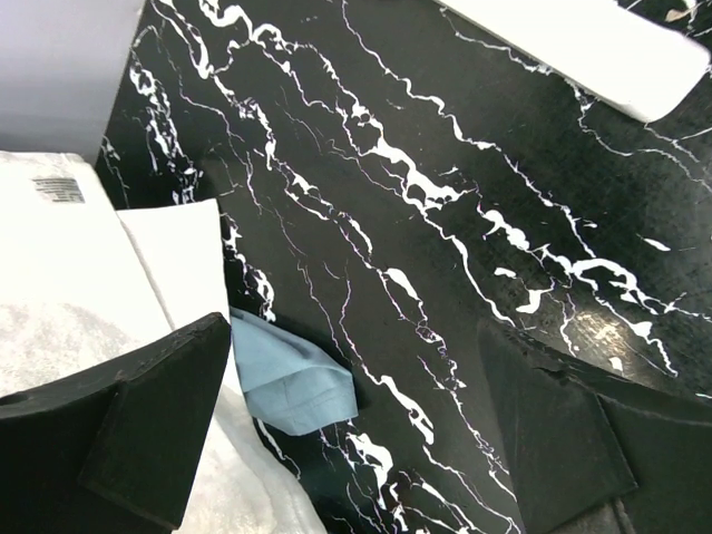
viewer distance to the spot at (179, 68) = 36.5 centimetres
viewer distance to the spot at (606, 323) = 20.8 centimetres
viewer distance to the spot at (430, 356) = 26.7 centimetres
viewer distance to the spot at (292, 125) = 30.3 centimetres
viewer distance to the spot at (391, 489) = 30.1 centimetres
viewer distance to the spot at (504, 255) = 23.1 centimetres
